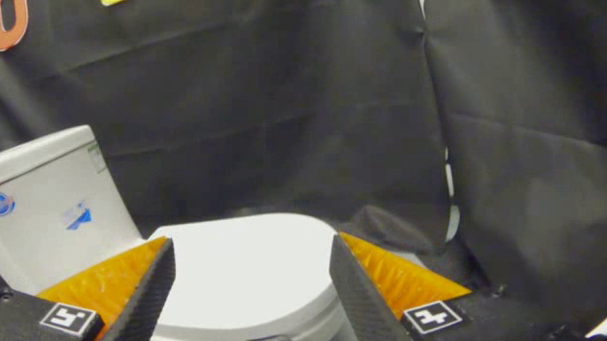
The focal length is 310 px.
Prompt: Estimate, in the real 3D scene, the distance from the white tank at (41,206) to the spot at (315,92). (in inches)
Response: 34.1

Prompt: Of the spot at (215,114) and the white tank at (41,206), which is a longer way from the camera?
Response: spot at (215,114)

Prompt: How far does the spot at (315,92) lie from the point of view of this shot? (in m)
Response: 0.989

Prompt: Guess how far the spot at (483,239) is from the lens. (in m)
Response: 0.657

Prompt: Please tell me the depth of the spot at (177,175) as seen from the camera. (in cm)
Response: 110.0

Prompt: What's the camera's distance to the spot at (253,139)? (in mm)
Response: 1051

